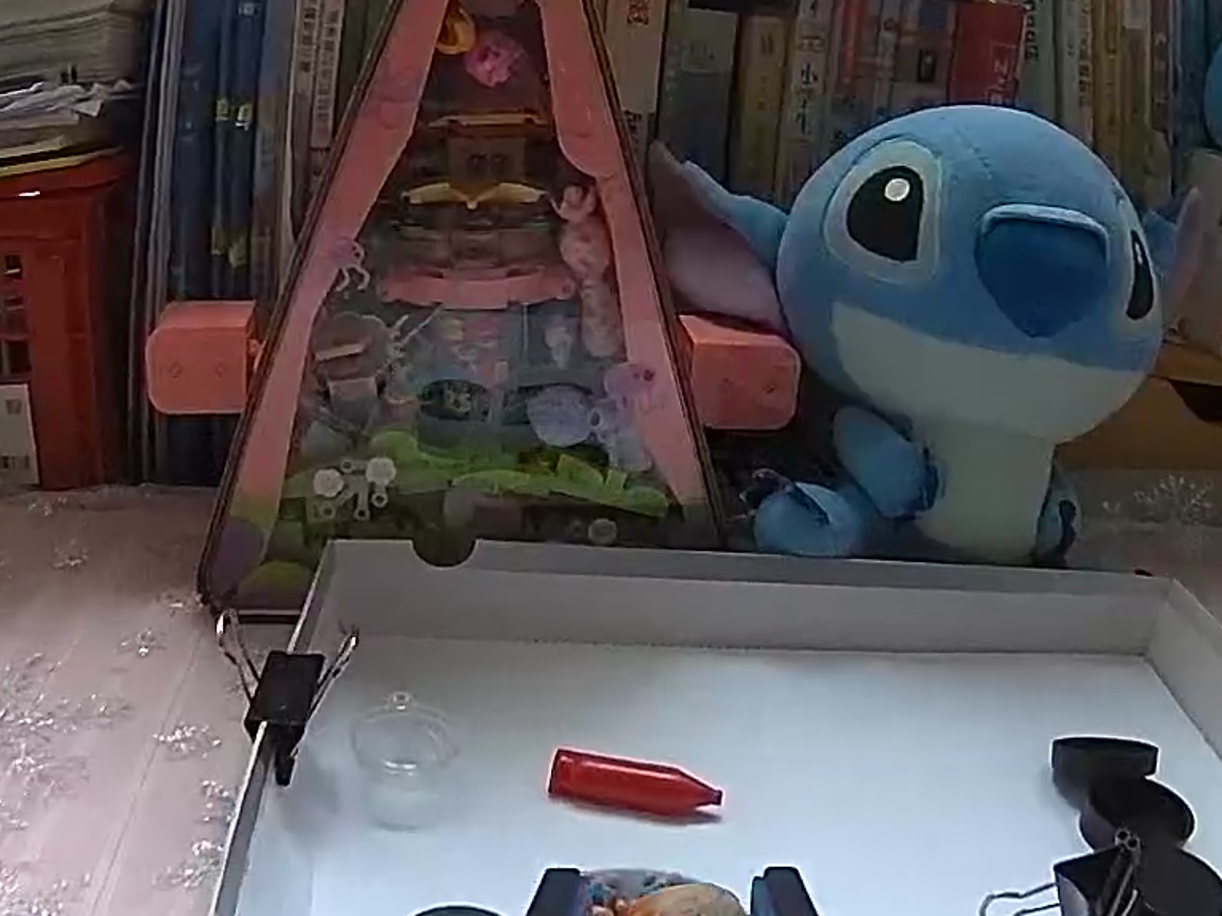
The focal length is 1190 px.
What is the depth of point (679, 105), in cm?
48.3
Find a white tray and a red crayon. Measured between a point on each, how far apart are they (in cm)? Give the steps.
White tray: pixel (877, 719), depth ≈ 37.1 cm
Red crayon: pixel (585, 776), depth ≈ 31.6 cm
Difference across the image ≈ 8.8 cm
Depth difference = 37.1 - 31.6 = 5.5 cm
Distance = sqrt(difference across the image^2 + depth difference^2) = sqrt(8.8^2 + 5.5^2) = 10.4 cm
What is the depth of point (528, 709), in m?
0.355
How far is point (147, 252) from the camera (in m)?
0.427
